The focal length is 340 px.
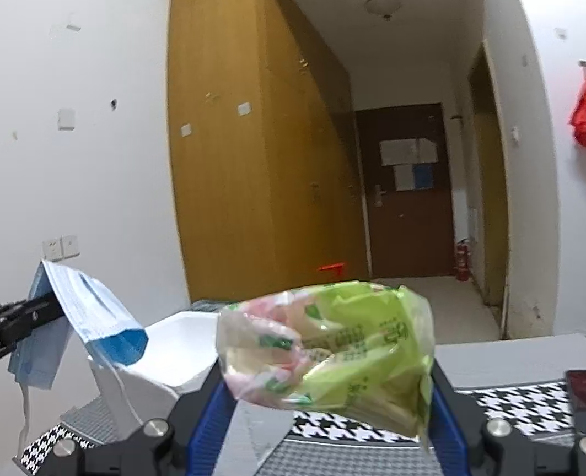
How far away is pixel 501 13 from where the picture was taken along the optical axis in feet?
4.074

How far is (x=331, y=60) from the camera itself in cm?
300.3

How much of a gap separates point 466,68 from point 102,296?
10.418ft

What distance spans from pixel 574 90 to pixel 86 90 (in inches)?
81.59

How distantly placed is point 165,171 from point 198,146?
0.230 m

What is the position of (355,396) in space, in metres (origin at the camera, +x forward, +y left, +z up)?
(0.081, -0.016, -0.041)

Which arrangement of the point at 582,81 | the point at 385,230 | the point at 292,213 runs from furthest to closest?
the point at 385,230
the point at 292,213
the point at 582,81

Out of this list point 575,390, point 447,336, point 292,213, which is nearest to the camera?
point 575,390

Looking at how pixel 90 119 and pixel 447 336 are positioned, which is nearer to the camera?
pixel 90 119

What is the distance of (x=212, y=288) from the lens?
1782 mm

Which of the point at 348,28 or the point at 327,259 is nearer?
the point at 327,259

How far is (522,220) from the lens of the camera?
1539mm

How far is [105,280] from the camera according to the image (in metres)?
1.299

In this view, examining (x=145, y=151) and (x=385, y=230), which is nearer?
(x=145, y=151)

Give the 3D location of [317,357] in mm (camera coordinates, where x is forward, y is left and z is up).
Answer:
(88, -6, -32)

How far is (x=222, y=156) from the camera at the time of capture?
1644mm

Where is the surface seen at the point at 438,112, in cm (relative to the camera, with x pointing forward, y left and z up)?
(348.0, -164.1, 150.8)

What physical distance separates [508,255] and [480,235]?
92.7 centimetres

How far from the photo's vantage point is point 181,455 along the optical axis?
6.4cm

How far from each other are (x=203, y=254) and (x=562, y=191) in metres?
1.732

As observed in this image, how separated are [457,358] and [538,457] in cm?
53.4

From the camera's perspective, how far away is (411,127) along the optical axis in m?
3.629

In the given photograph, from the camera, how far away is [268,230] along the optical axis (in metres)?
1.609
